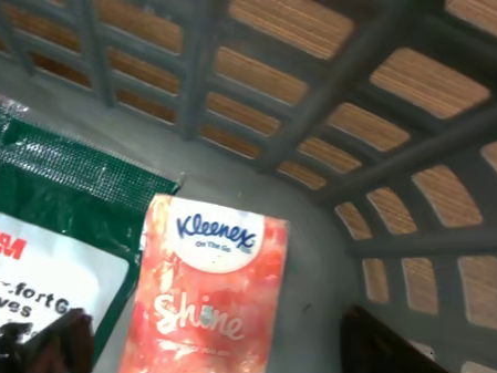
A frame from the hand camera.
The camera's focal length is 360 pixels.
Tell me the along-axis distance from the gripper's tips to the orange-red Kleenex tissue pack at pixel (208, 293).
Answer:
Counting only the direction the gripper points, the orange-red Kleenex tissue pack at pixel (208, 293) is ahead of the jaw tips by 3.0 centimetres.
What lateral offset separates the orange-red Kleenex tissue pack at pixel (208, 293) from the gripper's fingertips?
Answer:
The off-center distance of the orange-red Kleenex tissue pack at pixel (208, 293) from the gripper centerline is 0.3 centimetres to the left.
